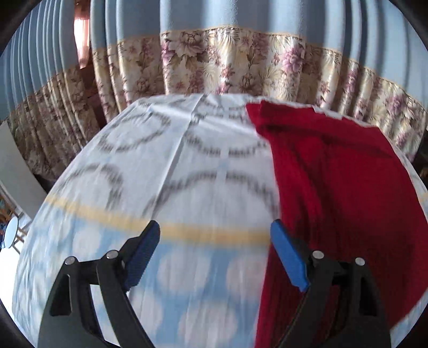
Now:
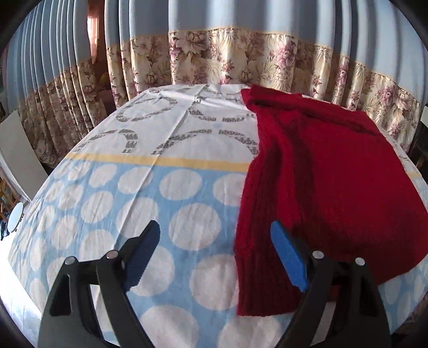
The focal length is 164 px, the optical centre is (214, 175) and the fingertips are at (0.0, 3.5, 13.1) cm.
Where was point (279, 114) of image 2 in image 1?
[297, 143]
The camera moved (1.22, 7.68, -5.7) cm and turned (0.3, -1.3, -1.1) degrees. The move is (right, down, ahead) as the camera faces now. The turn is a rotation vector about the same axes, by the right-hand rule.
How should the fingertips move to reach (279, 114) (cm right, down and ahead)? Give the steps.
Same point in image 1: (297, 143)
Lens distortion: too large to triangulate
Depth by eye ≈ 28.2 cm
Right of the camera ≈ 12.5 cm
Down from the camera ≈ -11.8 cm
From the fingertips = (right, down, depth) − fingertips = (12.5, -11.8, 28.2) − (0.0, 3.5, 13.1) = (12.5, -15.3, 15.1) cm
If I closed now, would that point be between the fingertips? no
